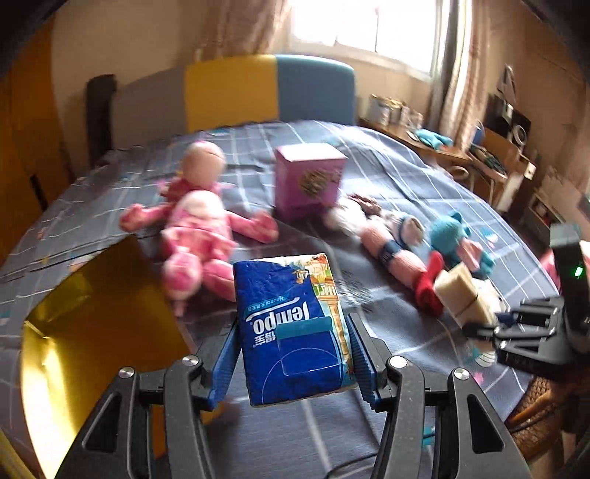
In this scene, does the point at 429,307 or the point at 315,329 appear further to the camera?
the point at 429,307

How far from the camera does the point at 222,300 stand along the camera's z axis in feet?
0.861

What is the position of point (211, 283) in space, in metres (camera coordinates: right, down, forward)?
(-0.088, 0.028, 0.234)

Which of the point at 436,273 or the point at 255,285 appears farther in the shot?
the point at 436,273

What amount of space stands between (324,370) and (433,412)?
200 mm

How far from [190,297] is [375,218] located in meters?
0.350

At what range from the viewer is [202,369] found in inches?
2.81

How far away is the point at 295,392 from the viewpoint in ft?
0.273

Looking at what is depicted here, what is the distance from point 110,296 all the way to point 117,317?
4.5 centimetres

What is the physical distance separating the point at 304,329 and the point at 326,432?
0.489ft

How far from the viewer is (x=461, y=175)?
90.3cm

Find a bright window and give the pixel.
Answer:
(368, 26)

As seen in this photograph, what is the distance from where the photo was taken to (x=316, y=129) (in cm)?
68.0

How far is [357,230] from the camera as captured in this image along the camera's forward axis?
1.133 feet

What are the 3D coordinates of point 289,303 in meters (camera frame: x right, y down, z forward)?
(-0.002, 0.021, 0.103)

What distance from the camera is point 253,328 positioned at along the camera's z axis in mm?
97

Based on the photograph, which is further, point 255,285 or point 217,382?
point 255,285

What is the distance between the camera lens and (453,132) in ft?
3.636
